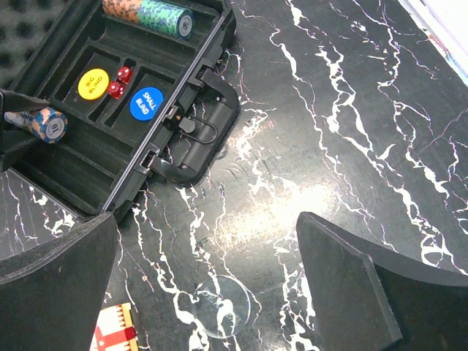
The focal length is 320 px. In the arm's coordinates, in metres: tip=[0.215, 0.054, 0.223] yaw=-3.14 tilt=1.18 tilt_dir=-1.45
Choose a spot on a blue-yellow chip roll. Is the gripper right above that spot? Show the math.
Blue-yellow chip roll: at (44, 122)
Where the gripper would land: (261, 248)
Offset right in the picture ≈ -0.235 m
Offset up in the picture ≈ 0.145 m
Picture right, in the arm's axes = (cos(yaw), sin(yaw)) = (cos(-3.14), sin(-3.14)) = (-1.000, -0.002)
Picture up, in the arm's axes = (-sin(yaw), cos(yaw)) = (0.002, -1.000)
Move = offset right × picture right + offset up × picture up = -0.235 × (-1.000, -0.002) + 0.145 × (0.002, -1.000) = (0.235, -0.145) m
New position = tip + move = (0.215, 0.054) + (0.235, -0.145) = (0.450, -0.091) m
Distance to move = √(0.235² + (-0.145)²) = 0.276 m
Lined up (within 0.02 m)? 0.276 ≥ 0.02, so no
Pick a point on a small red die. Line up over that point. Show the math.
Small red die: at (123, 74)
Where the gripper would land: (261, 248)
Offset right in the picture ≈ -0.170 m
Offset up in the picture ≈ 0.233 m
Picture right, in the arm's axes = (cos(yaw), sin(yaw)) = (cos(-3.14), sin(-3.14)) = (-1.000, -0.002)
Picture up, in the arm's axes = (-sin(yaw), cos(yaw)) = (0.002, -1.000)
Move = offset right × picture right + offset up × picture up = -0.170 × (-1.000, -0.002) + 0.233 × (0.002, -1.000) = (0.170, -0.233) m
New position = tip + move = (0.215, 0.054) + (0.170, -0.233) = (0.385, -0.179) m
Distance to move = √(0.170² + (-0.233)²) = 0.288 m
Lined up to begin with (within 0.02 m)? 0.288 ≥ 0.02, so no
